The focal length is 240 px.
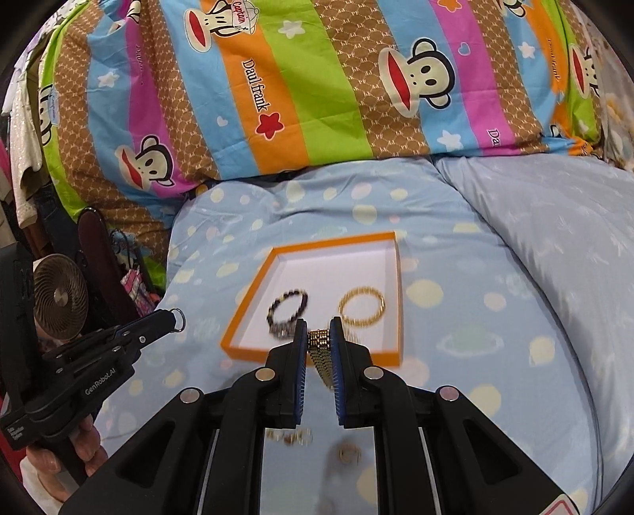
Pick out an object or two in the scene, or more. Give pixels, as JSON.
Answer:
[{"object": "gold bracelet", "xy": [320, 349]}]

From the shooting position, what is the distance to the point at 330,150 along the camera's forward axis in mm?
534

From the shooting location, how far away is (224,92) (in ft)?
1.532

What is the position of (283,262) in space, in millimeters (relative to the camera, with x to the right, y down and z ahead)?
(-61, -7, 428)

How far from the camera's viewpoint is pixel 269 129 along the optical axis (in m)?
0.516

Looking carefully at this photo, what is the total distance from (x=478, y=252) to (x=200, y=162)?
67.8cm

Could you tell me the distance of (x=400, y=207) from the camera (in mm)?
424

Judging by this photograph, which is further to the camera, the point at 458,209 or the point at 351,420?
the point at 458,209

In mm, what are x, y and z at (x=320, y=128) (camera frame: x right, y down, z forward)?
(5, -327, 518)

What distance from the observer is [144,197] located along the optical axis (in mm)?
577

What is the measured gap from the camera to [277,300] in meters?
0.345

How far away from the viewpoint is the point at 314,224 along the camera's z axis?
488 millimetres

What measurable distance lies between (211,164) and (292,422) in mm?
691

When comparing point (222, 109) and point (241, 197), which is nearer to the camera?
point (222, 109)

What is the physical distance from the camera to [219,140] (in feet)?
1.806

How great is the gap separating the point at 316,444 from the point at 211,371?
16.9 centimetres

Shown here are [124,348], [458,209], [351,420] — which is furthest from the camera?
[458,209]

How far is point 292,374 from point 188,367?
293 mm
